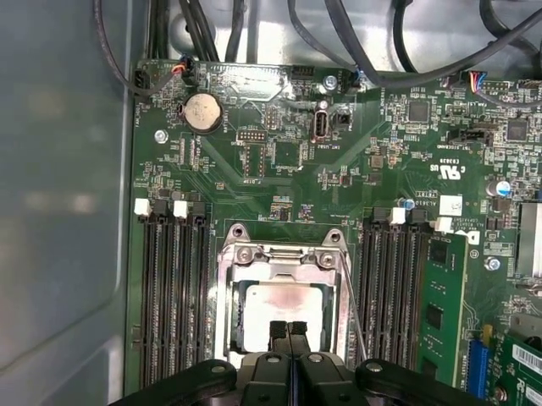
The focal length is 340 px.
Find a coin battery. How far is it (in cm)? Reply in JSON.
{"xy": [202, 111], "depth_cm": 18.5}
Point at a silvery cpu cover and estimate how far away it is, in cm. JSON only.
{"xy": [284, 256], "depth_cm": 18.8}
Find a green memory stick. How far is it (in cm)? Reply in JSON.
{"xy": [440, 312], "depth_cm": 17.2}
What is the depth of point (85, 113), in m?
0.147
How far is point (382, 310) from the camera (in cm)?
19.2
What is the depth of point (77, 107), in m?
0.141
